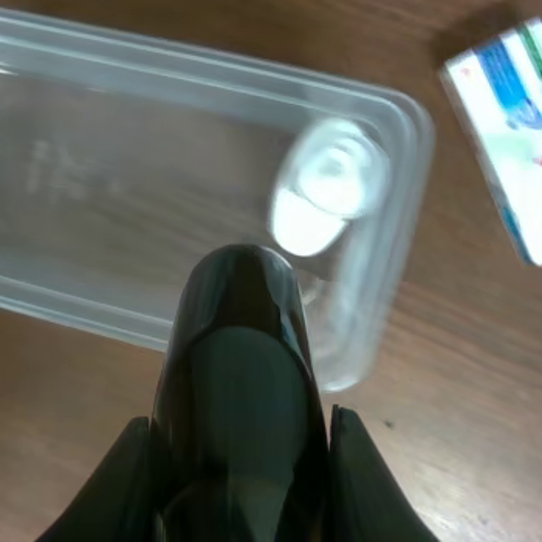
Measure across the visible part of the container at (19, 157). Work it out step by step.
Actual span ≈ 19.5 cm
Edge pixels: (40, 316), (108, 31)
Span in the image = sqrt((108 - 40)^2 + (316 - 31)^2) = 293 px
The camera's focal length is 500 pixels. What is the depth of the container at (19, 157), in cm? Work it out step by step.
Distance from the camera = focal length * actual span / span in the image = 500 * 19.5 / 293 = 33.3 cm
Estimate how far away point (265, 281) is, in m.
0.114
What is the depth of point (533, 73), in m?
0.264
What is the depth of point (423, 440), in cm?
31.8
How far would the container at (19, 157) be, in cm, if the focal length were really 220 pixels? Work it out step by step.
Distance from the camera = focal length * actual span / span in the image = 220 * 19.5 / 293 = 14.6 cm
